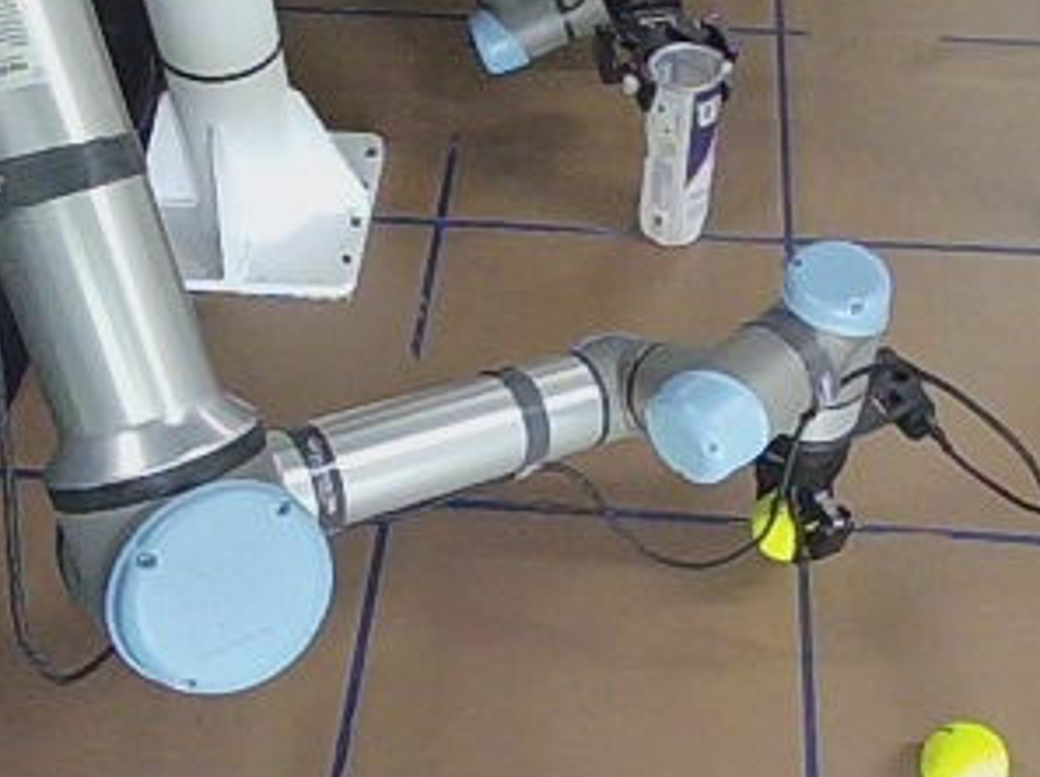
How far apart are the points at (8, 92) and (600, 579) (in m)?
0.714
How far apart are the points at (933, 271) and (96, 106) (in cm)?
105.3
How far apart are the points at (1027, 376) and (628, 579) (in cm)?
49.4
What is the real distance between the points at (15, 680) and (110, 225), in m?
0.643
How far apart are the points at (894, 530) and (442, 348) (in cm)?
50.2
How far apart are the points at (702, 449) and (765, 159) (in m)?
0.803
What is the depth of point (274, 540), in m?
0.662
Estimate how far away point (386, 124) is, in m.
1.578
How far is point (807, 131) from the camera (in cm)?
157.1
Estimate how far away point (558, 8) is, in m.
1.480
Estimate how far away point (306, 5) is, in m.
1.721
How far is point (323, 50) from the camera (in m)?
1.664
